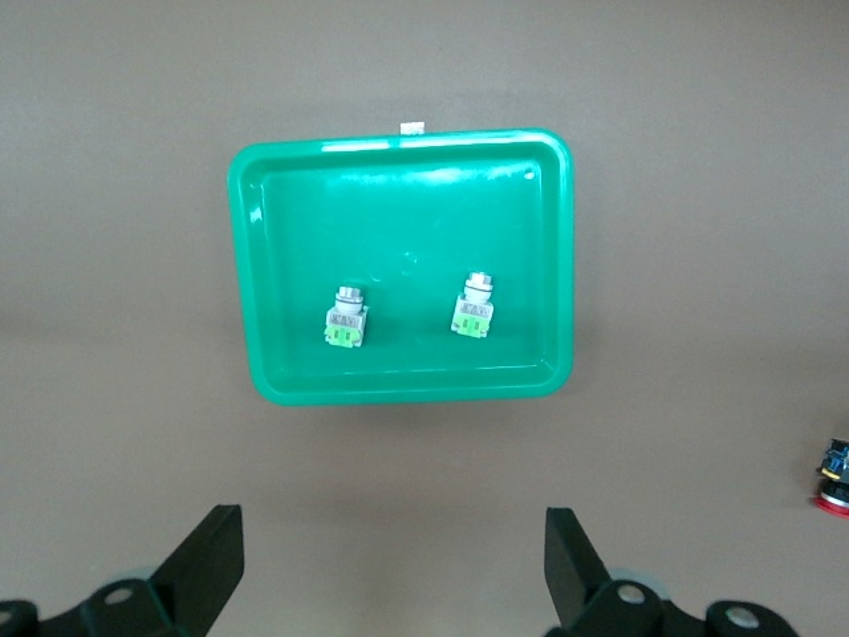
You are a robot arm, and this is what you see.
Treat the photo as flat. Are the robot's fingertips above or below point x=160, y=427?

The robot's fingertips appear below point x=160, y=427 in the photo.

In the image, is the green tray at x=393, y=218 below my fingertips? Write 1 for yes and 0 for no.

0.

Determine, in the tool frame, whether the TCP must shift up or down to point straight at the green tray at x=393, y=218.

You'd move up.

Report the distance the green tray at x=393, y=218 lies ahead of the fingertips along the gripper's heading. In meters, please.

Close to 0.373 meters.

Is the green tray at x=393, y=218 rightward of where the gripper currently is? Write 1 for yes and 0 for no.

0

